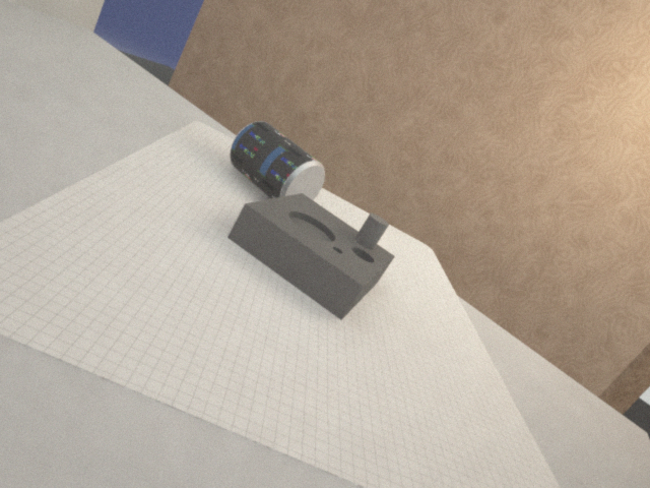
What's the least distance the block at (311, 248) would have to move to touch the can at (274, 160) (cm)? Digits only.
1.6
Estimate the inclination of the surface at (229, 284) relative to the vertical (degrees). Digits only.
90
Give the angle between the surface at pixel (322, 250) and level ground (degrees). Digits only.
1
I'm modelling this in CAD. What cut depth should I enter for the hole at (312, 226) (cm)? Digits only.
0.7
